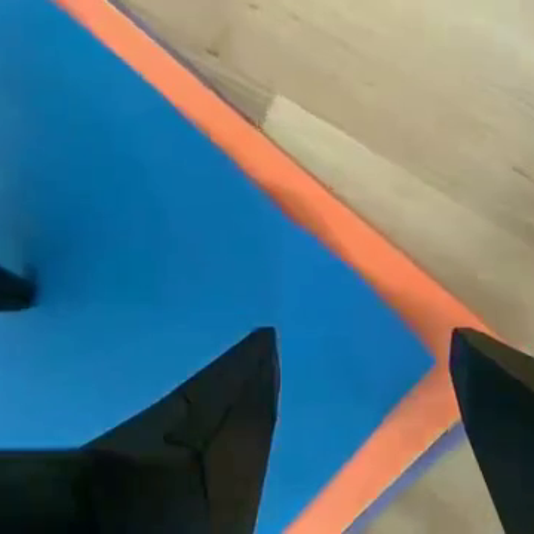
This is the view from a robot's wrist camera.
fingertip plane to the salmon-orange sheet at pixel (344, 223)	4.3 cm
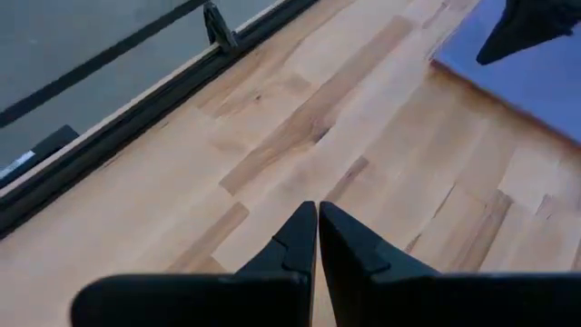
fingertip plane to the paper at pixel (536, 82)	30.6 cm
